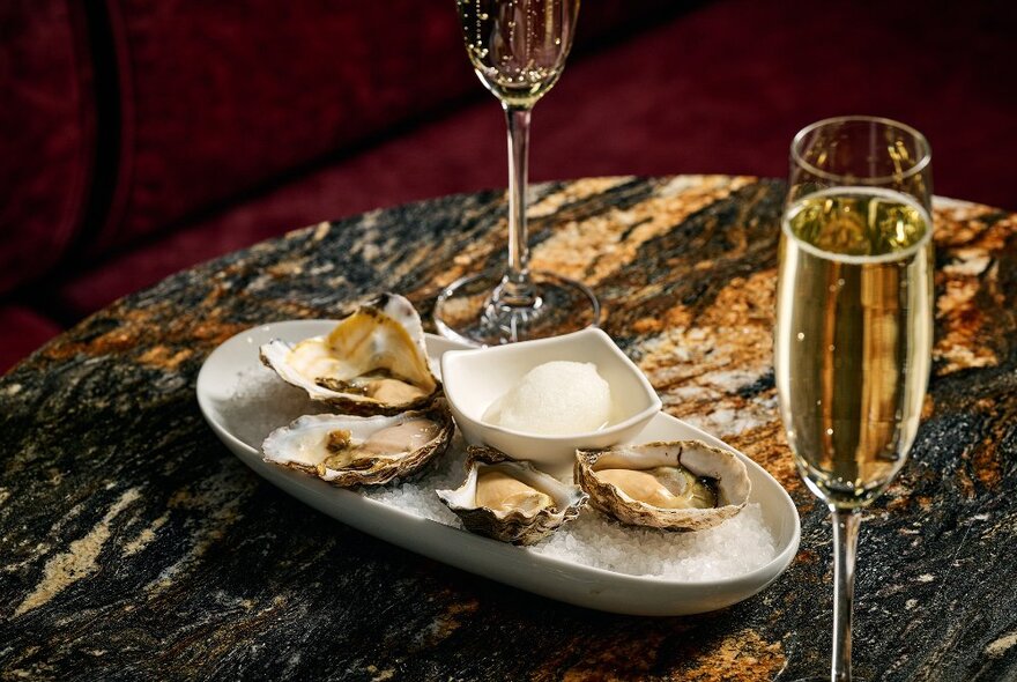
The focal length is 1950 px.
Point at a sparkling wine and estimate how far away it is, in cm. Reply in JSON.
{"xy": [853, 335], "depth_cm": 72.1}
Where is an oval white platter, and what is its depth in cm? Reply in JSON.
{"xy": [466, 542], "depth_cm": 83.7}
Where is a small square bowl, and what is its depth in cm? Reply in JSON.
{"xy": [520, 358], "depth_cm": 93.3}
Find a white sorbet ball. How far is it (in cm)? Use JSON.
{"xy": [555, 400], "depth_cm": 88.1}
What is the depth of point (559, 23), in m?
0.981
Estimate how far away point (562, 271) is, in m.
1.126
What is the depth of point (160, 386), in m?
1.013
